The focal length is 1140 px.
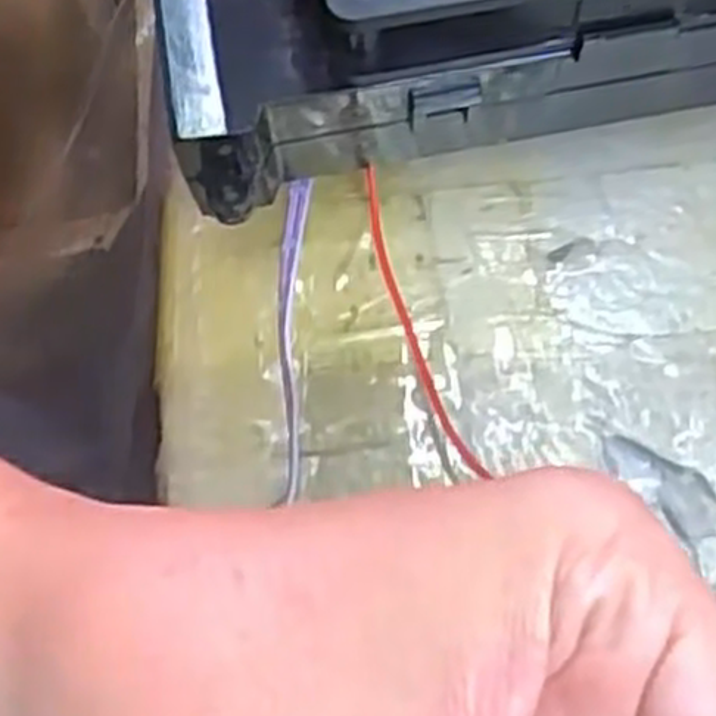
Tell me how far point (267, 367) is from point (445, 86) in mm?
78

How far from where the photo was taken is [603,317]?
26.3 cm

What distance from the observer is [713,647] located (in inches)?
5.95

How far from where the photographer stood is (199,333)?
27.1cm

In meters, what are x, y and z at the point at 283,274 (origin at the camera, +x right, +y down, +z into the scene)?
(-0.017, -0.020, 0.267)

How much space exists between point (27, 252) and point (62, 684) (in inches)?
24.18

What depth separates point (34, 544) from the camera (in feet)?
0.545

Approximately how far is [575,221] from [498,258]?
0.070 feet

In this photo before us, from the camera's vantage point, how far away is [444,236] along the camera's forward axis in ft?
0.899

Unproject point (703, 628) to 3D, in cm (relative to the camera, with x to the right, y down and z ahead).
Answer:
(4.4, 3.4, 15.2)

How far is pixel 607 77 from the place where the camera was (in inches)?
9.40

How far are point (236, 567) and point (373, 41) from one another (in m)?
0.107

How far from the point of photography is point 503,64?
22.6cm

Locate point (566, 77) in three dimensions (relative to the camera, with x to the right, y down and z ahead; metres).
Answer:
(0.044, -0.060, 0.236)

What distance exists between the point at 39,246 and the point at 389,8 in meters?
0.564

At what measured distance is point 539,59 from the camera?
0.745ft

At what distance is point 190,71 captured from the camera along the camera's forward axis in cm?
23.0
